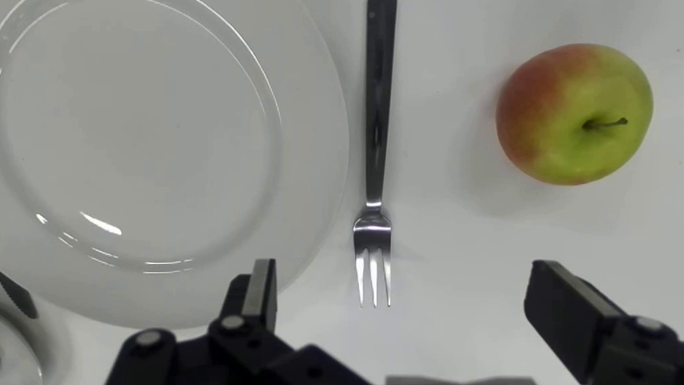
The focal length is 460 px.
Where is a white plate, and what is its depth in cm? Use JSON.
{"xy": [122, 103], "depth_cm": 27.6}
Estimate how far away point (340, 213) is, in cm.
30.6
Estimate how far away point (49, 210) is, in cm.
30.3
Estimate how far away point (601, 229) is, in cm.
30.5
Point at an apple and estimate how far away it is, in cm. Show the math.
Pixel: (574, 114)
Opposite edges: (574, 44), (574, 184)
Size in the image = 184 - 44 = 140 px
Real size ≈ 6.6 cm
Depth = focal length · real size / size in the image = 460 · 6.6 / 140 = 21.7 cm
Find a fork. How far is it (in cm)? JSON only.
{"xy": [373, 227], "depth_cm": 30.5}
